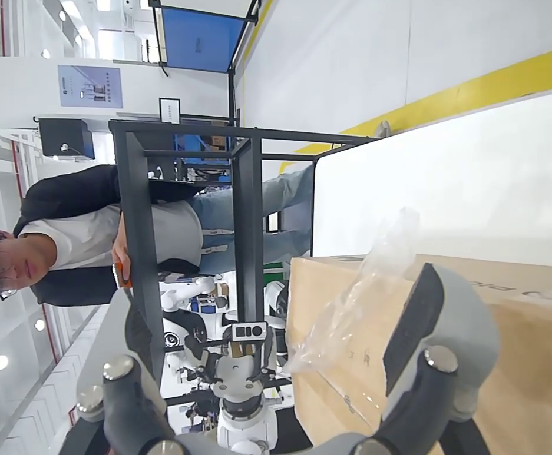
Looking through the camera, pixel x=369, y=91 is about 135.9 cm away.
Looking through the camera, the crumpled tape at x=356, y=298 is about 21.1 cm away.
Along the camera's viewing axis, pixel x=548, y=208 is 22.2 cm out.
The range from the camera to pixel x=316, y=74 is 186.3 cm.
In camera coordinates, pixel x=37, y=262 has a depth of 75.5 cm.
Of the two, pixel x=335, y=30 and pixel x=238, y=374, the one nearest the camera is pixel x=238, y=374.
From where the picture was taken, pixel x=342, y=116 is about 156.9 cm away.
